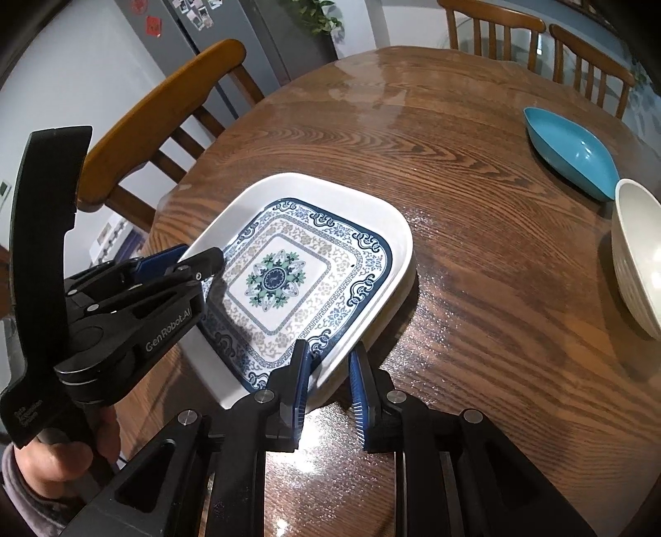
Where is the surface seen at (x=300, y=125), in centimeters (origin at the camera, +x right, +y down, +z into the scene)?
(-3.3, -18.6, 26.1)

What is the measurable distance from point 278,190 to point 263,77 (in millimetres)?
1032

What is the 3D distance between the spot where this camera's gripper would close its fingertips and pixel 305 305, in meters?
0.030

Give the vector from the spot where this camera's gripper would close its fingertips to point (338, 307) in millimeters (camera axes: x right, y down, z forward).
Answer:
(5, -23, 7)

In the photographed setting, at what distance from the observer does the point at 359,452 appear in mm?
121

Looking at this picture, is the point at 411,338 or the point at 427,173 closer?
the point at 411,338

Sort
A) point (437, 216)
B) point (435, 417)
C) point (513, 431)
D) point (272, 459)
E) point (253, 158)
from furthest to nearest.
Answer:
point (253, 158) → point (437, 216) → point (272, 459) → point (513, 431) → point (435, 417)

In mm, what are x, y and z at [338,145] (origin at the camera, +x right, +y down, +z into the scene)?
(11, -135, 226)

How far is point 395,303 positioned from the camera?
12.8 centimetres

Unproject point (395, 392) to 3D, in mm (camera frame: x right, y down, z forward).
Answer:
(23, 38, 79)

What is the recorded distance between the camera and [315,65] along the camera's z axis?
2.963ft

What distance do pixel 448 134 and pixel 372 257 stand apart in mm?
170

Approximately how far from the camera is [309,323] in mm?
137

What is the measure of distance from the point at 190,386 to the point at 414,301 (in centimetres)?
17.3

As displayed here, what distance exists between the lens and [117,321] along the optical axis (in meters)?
0.074

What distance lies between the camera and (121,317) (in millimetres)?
76

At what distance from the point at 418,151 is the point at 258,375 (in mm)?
218

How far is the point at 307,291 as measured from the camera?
14.6cm

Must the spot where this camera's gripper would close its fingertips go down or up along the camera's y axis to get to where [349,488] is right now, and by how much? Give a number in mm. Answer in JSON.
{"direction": "down", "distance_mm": 84}

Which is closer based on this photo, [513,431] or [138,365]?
[138,365]

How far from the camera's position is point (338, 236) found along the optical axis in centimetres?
15.6

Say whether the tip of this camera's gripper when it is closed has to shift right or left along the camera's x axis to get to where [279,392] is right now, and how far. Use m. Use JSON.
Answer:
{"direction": "left", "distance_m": 0.018}

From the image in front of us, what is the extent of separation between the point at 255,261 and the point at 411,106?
0.247 m

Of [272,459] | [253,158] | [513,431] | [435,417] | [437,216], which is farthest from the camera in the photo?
[253,158]

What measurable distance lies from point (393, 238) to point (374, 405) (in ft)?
0.316

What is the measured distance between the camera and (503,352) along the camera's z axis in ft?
0.397

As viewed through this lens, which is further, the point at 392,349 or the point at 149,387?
the point at 149,387
